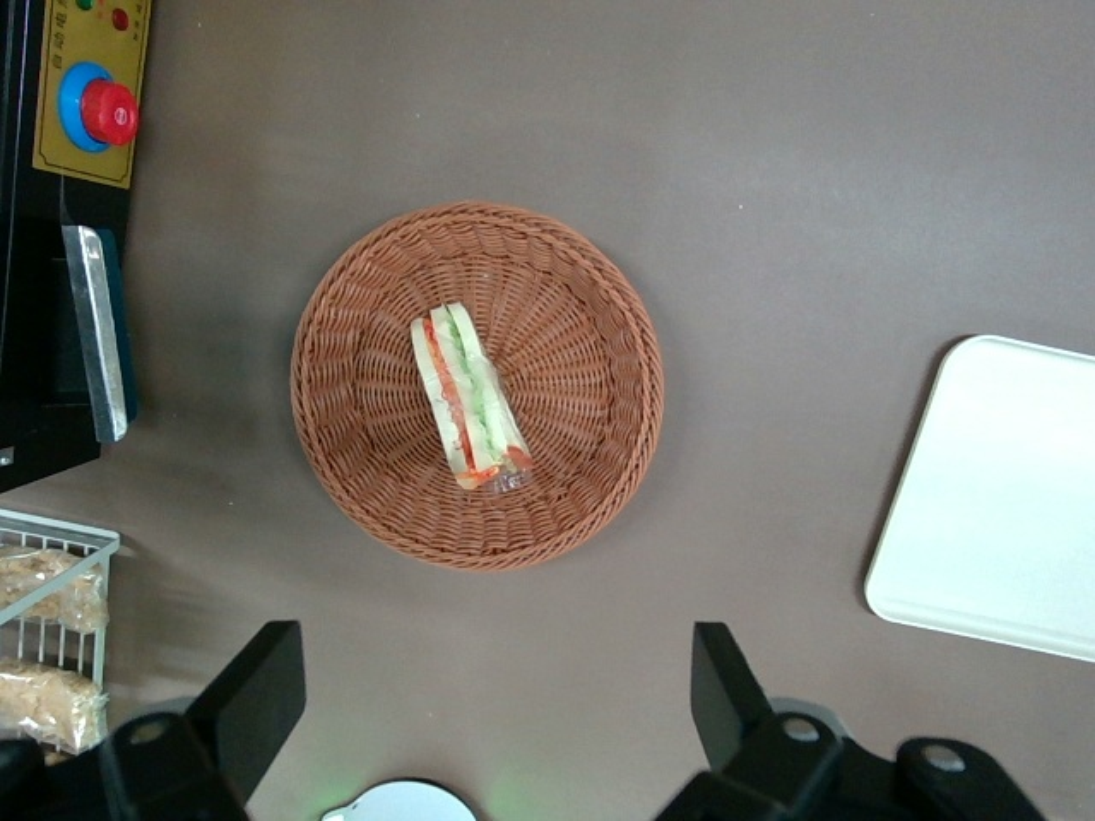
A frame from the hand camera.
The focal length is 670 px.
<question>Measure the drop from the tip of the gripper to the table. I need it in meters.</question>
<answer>The tips are 0.415 m up.</answer>
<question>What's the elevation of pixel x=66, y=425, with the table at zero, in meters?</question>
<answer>It's 0.072 m up.</answer>
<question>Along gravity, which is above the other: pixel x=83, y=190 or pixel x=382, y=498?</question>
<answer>Pixel x=83, y=190 is higher.</answer>
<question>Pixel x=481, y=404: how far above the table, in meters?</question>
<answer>Its height is 0.086 m.</answer>
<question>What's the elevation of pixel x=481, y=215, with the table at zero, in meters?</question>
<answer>Its height is 0.058 m.</answer>
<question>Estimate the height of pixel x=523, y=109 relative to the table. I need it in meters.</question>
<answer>Its height is 0.000 m.</answer>
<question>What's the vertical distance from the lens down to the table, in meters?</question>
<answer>The camera is at 0.562 m.</answer>
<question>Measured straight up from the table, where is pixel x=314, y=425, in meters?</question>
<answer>Its height is 0.052 m.</answer>
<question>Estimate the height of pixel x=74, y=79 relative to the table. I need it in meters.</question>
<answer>Its height is 0.096 m.</answer>
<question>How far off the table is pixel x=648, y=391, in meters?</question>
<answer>It's 0.058 m up.</answer>
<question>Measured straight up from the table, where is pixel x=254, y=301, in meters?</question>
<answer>It's 0.000 m up.</answer>
